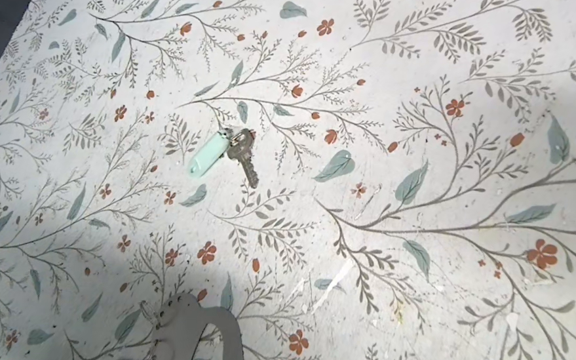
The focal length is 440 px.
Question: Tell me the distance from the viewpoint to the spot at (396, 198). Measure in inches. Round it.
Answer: Its depth is about 12 in.

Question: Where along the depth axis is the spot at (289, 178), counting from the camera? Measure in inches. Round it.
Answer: The depth is 14 in.

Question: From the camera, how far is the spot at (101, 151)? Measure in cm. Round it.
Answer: It's roughly 48 cm from the lens.

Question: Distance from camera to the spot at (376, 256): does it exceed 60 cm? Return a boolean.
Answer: false

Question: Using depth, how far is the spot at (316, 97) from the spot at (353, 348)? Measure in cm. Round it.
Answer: My estimate is 18 cm.

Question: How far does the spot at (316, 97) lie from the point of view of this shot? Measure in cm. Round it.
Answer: It's roughly 36 cm from the lens.

